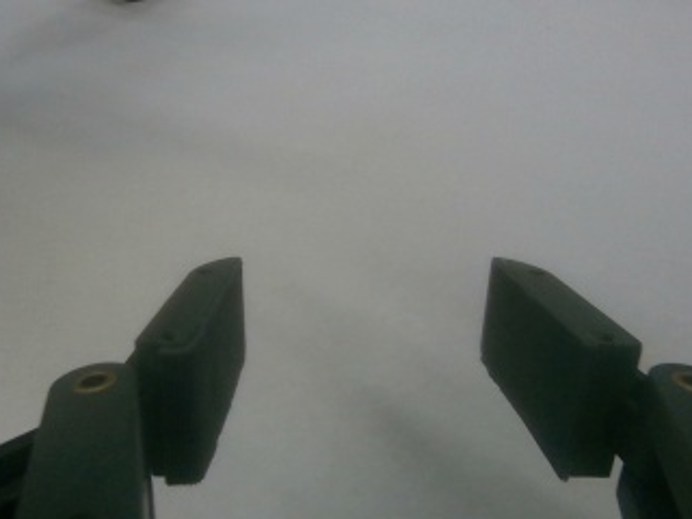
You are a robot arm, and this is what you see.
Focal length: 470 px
Please tell me the depth of the spot at pixel (x=688, y=72) as seen from the camera. Round it.
Answer: That's 24 cm.
What's the distance to the spot at pixel (x=42, y=35) from the camera position? Round it.
Answer: Looks like 34 cm.
Depth estimate for the spot at pixel (x=390, y=139), please. Round it.
Answer: Close to 23 cm.
What depth would a depth sensor at the camera report for the spot at pixel (x=595, y=174)? Round it.
Answer: Roughly 20 cm.
What's the distance between the spot at pixel (x=390, y=139) and the spot at pixel (x=318, y=206)? Round it.
Answer: 5 cm
Depth reading at the spot at pixel (x=208, y=405)? Round it.
Answer: Maybe 7 cm.
How far is the spot at pixel (x=347, y=126) from me, looking through this camera? Round it.
Answer: Its depth is about 24 cm.
